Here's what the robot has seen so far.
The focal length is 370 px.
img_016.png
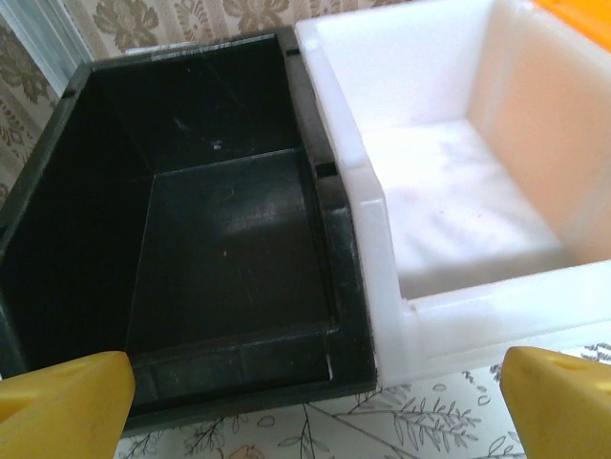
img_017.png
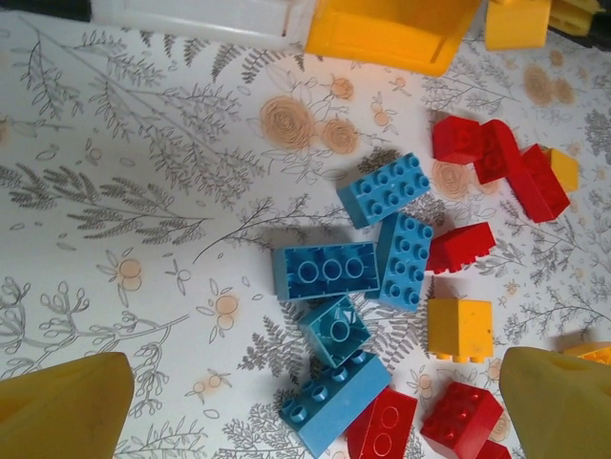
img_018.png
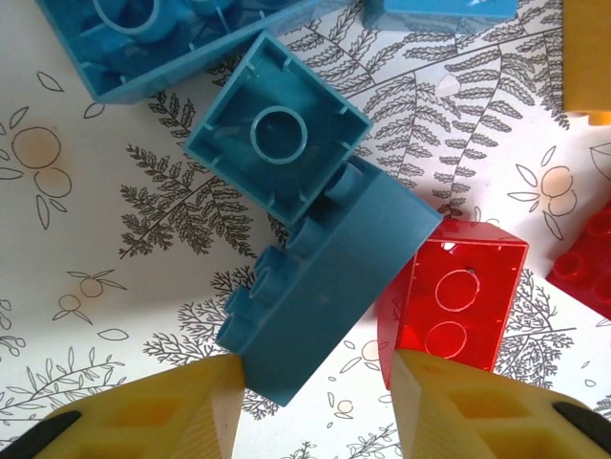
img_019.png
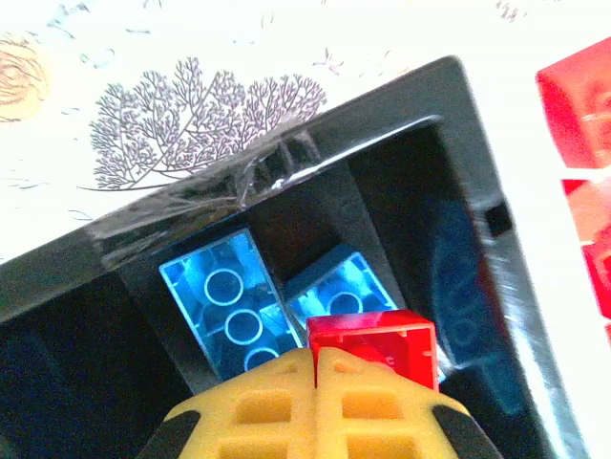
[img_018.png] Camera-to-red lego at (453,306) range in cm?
10.4
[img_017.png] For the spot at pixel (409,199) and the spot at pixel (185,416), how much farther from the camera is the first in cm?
6.1
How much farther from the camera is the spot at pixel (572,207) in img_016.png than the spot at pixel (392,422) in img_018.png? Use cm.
3.4
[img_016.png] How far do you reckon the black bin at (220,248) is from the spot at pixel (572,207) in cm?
18.1
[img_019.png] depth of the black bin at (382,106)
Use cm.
7.0
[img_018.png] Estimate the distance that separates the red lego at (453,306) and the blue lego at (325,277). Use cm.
4.2
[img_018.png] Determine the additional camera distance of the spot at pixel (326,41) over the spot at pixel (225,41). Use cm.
2.3
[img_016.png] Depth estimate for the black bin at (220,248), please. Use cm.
21.1
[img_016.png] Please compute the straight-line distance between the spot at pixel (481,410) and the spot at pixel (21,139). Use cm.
43.6
